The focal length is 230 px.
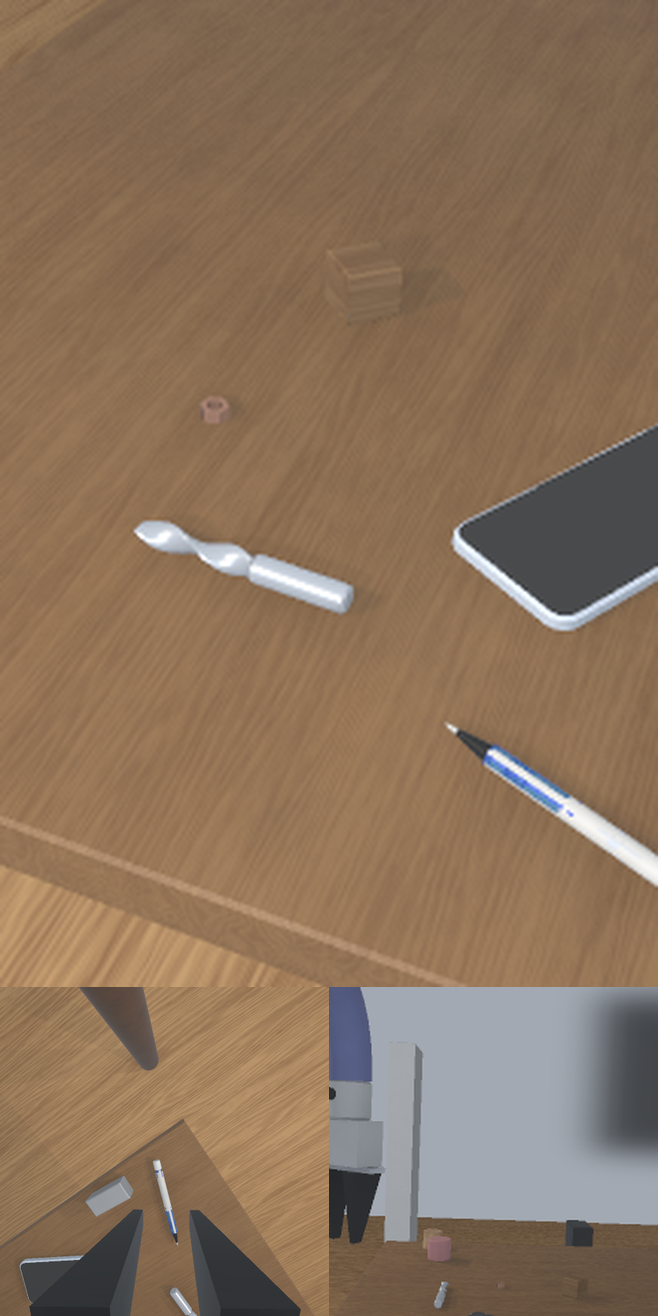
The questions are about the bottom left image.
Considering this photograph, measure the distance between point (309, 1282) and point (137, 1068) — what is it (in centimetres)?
146.6

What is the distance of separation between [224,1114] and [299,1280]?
1033 millimetres

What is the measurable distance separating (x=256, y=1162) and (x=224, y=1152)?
167 mm

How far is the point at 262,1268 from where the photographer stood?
12.65 inches

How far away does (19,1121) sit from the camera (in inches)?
42.24

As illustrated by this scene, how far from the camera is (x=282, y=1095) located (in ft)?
3.373

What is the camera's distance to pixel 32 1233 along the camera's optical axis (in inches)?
12.38

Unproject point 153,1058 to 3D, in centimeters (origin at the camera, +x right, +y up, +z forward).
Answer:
(-3.8, 33.0, 82.0)

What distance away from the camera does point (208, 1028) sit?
3.202ft

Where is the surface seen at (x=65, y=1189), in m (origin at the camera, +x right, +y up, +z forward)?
(-0.496, -0.191, 1.142)

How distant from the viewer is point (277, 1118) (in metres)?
1.051

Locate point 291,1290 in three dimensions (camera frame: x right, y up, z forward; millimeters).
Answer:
(190, -208, 329)

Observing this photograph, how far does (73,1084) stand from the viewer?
3.394 ft

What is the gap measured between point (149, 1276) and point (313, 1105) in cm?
107.4

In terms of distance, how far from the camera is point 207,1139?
1.077 metres

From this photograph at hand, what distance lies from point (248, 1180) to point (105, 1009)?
3.240 ft

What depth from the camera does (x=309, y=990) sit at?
940mm
